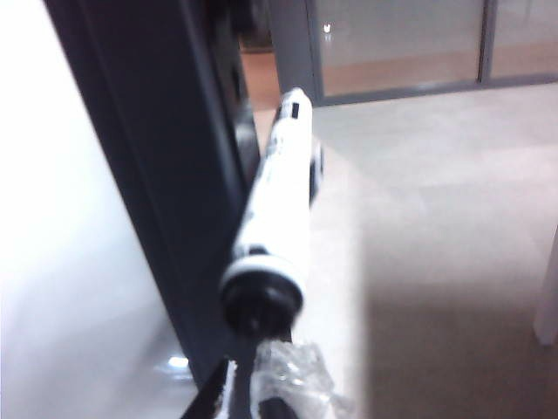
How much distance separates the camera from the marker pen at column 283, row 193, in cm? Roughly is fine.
9 cm
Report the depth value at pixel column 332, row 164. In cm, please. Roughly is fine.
212 cm
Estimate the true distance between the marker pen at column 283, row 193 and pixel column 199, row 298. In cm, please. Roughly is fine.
4 cm
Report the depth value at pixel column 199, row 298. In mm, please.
113 mm
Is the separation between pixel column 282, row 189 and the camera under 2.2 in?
No
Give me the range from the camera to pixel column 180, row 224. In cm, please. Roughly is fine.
10 cm
